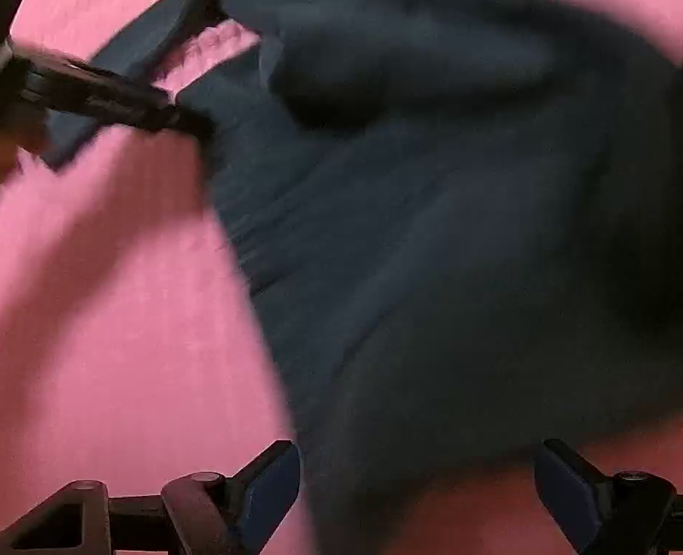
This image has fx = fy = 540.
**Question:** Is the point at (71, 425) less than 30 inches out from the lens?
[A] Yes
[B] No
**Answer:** [A]

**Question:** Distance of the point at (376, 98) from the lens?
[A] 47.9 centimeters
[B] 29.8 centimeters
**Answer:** [B]

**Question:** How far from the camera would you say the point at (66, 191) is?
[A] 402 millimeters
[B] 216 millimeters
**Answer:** [A]

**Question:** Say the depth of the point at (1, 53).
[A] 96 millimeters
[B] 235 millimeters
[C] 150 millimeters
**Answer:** [B]

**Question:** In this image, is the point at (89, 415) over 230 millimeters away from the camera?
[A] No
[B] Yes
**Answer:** [B]

